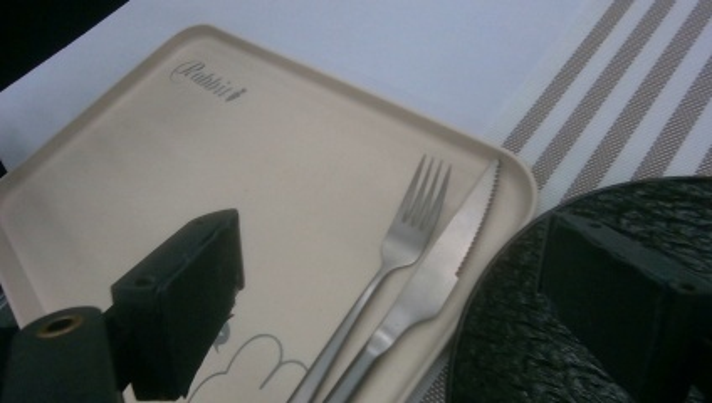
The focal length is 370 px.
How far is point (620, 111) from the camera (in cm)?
21.7
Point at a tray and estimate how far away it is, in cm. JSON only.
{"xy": [225, 130], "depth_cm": 29.2}
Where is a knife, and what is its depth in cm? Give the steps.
Pixel: (429, 287)
Edge pixels: (410, 280), (443, 303)
Size in pixels = √((443 − 410)² + (303 − 280)²) = 40 px
Real size ≈ 2.0 cm
Distance = focal length × real size ÷ size in pixels = 370 × 2.0 ÷ 40 = 18.5 cm
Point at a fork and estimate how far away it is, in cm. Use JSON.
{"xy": [413, 222], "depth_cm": 21.2}
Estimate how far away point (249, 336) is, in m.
0.20
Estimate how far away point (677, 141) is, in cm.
19.9
